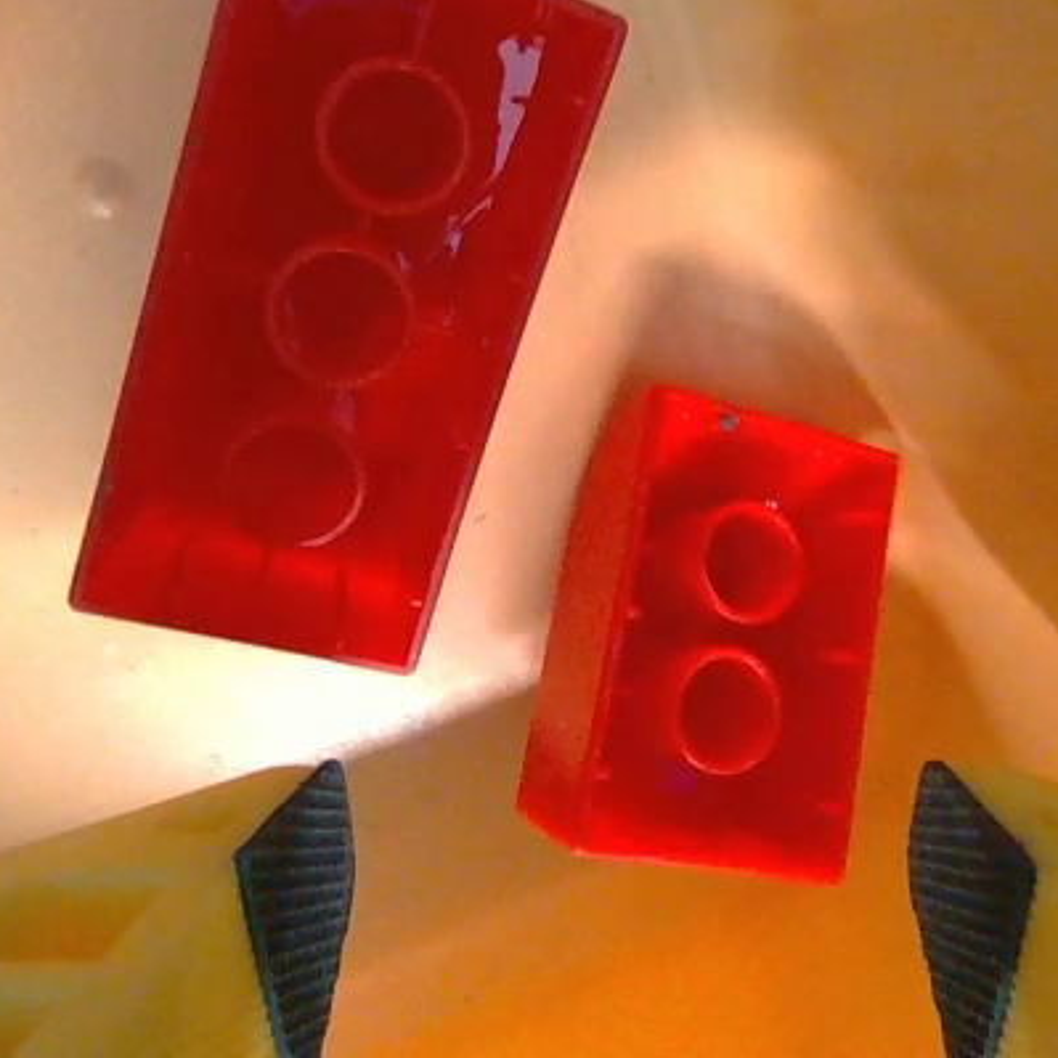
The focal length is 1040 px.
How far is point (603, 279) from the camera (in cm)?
11.7
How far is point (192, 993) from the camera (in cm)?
6.1
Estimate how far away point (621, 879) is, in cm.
14.3
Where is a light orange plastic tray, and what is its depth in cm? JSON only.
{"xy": [1038, 104], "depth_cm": 8.0}
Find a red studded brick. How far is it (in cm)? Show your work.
Location: (711, 635)
Edges: (678, 863), (743, 409)
Size in pixels = sqrt((743 - 678)^2 + (863 - 409)^2) = 459 px
Real size: about 5.0 cm
Depth = focal length * real size / size in pixels = 1040 * 5.0 / 459 = 11.3 cm
